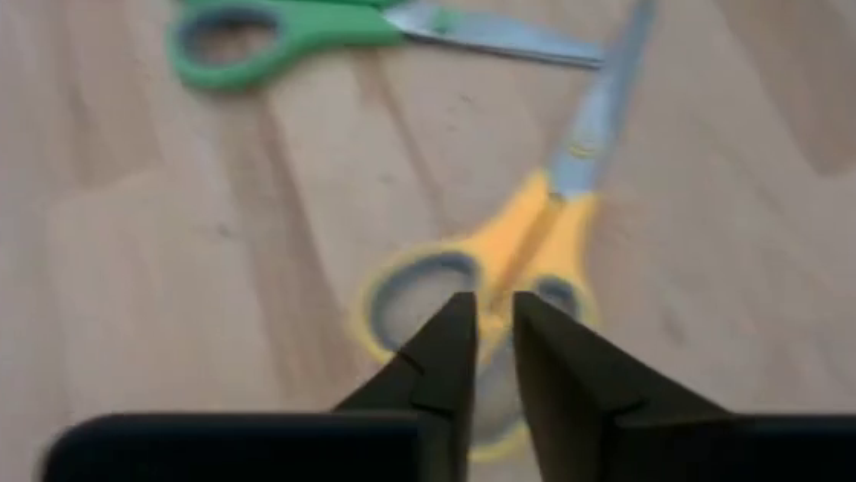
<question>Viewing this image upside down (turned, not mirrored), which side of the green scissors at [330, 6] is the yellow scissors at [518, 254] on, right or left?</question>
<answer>Left</answer>
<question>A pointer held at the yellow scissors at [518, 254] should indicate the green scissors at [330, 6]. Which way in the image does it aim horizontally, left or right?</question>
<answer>Left</answer>
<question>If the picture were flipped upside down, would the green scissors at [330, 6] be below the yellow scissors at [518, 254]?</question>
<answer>Yes</answer>
